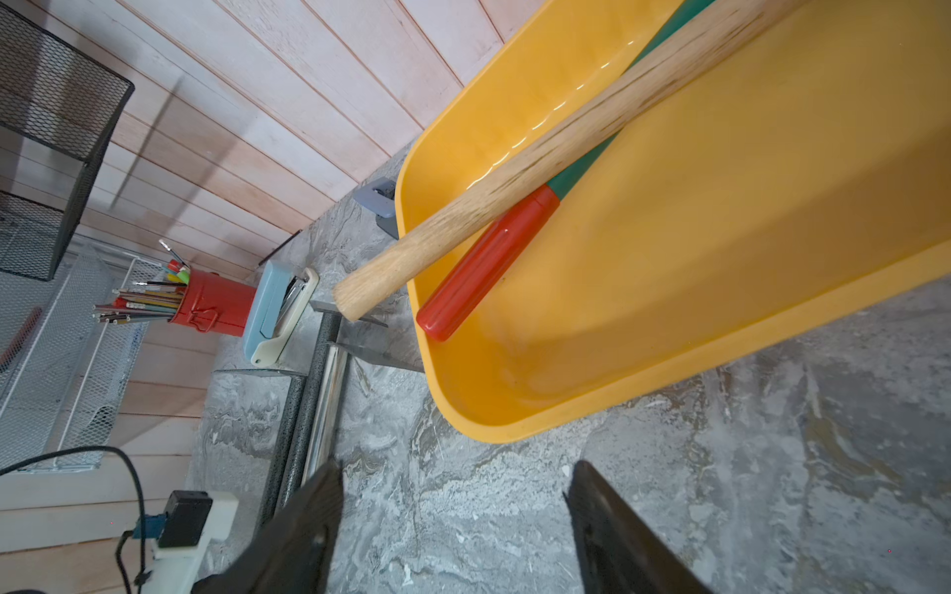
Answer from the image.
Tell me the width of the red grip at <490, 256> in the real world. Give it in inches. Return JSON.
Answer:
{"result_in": 1.0}
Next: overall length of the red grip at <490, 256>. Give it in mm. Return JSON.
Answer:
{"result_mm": 112}
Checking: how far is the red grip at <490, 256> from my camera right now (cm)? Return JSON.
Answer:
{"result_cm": 20.3}
